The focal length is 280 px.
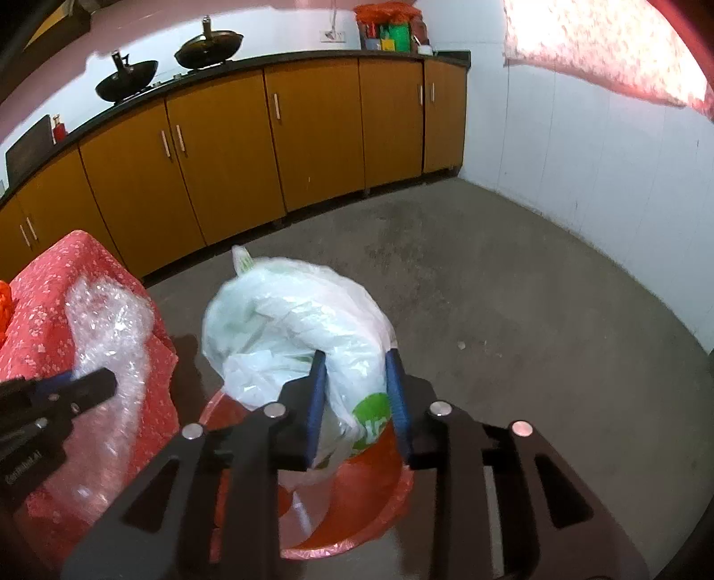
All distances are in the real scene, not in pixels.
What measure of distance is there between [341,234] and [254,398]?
105.6 centimetres

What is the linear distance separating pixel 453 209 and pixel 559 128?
2.450 ft

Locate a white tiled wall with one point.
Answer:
(602, 179)

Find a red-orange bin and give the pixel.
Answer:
(357, 495)

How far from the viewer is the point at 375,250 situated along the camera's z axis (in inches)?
40.60

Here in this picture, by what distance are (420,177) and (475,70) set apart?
31.75 inches

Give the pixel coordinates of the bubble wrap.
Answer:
(111, 326)

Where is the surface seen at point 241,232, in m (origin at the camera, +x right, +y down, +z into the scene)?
(-0.497, -0.255, 1.103)

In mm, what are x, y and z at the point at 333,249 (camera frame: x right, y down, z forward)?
(-86, -163, 1055)

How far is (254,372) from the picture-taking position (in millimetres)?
117

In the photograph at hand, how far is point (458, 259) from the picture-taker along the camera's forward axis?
3.150ft

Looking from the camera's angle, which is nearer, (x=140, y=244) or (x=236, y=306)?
(x=236, y=306)

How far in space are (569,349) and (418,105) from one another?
1279mm

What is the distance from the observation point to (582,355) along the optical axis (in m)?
0.598

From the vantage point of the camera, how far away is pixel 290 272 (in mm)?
128

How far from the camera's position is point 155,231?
0.866 metres

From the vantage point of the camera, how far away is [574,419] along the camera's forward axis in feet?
1.544

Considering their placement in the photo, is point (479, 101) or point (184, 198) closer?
point (184, 198)

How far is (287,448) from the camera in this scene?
0.064m
